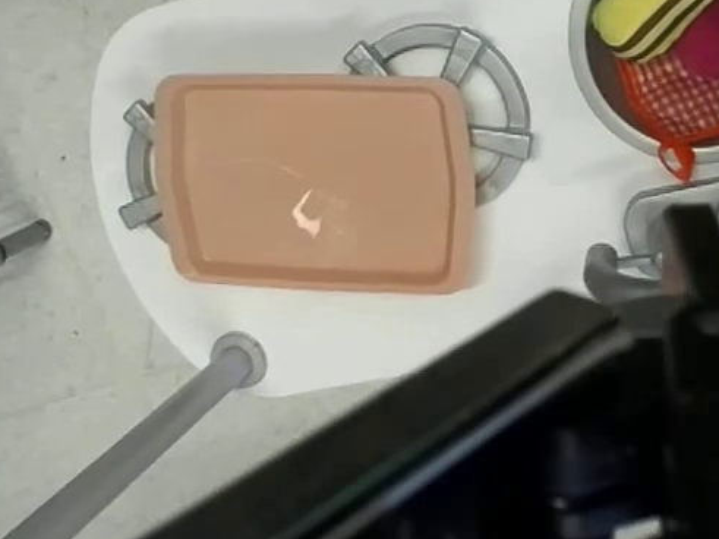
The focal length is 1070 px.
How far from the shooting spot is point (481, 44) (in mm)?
704

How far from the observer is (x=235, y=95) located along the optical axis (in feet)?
2.482

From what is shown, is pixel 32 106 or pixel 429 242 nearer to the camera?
pixel 429 242

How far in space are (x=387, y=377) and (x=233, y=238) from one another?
155mm

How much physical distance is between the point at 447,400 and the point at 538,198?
0.635m

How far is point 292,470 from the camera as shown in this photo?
105mm

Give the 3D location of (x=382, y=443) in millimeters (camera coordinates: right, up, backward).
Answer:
(3, -17, -107)

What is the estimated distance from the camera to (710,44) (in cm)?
67.3

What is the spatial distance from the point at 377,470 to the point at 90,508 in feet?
1.996

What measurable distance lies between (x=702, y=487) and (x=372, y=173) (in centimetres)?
65.8

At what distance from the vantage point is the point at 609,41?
672 mm

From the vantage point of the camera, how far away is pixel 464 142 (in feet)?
2.337

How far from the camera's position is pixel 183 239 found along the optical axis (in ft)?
2.630

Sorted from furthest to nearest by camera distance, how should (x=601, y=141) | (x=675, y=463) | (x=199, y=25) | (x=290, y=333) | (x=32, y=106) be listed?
1. (x=32, y=106)
2. (x=290, y=333)
3. (x=199, y=25)
4. (x=601, y=141)
5. (x=675, y=463)

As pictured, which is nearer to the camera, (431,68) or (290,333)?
(431,68)

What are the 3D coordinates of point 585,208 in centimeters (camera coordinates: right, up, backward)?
(15.5, 4.1, -72.8)

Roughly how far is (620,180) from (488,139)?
9.4 centimetres

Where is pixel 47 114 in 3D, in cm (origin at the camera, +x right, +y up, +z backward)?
(-37.7, 19.4, -139.5)

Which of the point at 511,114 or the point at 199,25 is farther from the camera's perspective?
the point at 199,25

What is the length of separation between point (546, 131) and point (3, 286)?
38.82 inches

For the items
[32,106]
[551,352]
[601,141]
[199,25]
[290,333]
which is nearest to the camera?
[551,352]

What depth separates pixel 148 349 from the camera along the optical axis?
4.813 ft

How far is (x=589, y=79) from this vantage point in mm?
692
